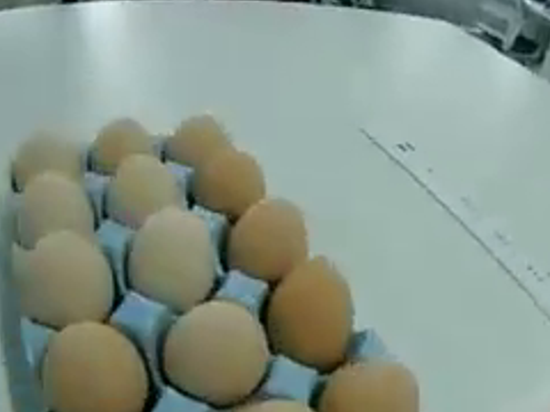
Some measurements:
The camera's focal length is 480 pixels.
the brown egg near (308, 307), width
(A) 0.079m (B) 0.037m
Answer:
B
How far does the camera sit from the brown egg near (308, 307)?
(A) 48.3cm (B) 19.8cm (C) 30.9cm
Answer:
B
